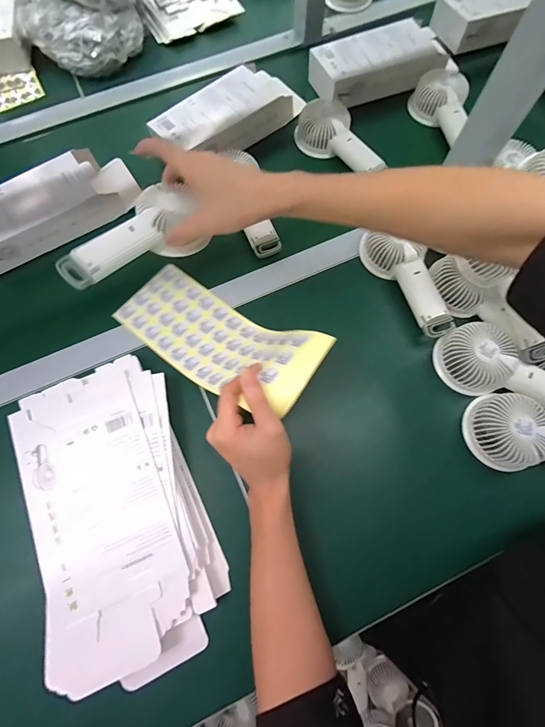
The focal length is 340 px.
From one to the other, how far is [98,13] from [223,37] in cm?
21.7

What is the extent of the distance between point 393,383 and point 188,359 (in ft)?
1.012

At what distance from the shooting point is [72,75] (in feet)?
1.950

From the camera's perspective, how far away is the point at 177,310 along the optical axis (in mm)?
471

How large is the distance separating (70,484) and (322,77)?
2.288ft

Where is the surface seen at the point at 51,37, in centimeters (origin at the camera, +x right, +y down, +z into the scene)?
(-36.2, -53.2, 55.7)

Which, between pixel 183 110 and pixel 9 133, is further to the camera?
pixel 9 133

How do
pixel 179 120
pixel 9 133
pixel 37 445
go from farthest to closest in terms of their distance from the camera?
1. pixel 9 133
2. pixel 179 120
3. pixel 37 445

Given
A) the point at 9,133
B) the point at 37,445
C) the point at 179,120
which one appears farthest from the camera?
the point at 9,133

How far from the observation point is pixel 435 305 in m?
0.437

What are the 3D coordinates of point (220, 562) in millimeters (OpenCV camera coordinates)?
(-58, 220, 376)

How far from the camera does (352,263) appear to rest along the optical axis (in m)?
0.509

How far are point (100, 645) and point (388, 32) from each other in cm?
93.2

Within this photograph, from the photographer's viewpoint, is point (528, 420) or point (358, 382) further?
point (358, 382)

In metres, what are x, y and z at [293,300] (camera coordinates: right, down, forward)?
(0.033, -0.100, 0.542)

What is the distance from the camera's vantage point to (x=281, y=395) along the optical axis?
341mm

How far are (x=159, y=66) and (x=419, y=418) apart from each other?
749 mm

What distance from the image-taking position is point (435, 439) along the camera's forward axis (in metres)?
0.498

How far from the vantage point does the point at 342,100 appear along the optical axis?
56.4 centimetres

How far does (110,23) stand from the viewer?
22.36 inches

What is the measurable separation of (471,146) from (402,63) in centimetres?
24.7

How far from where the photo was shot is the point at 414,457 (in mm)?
506

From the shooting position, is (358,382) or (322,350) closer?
(322,350)
